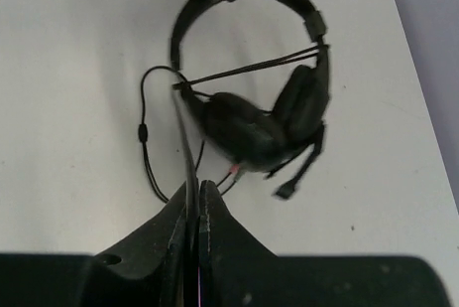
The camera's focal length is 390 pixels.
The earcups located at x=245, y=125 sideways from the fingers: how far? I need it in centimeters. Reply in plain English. It comes to 3.2 centimetres right.
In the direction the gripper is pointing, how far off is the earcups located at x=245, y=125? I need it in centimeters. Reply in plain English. 14.9 centimetres in the pointing direction.
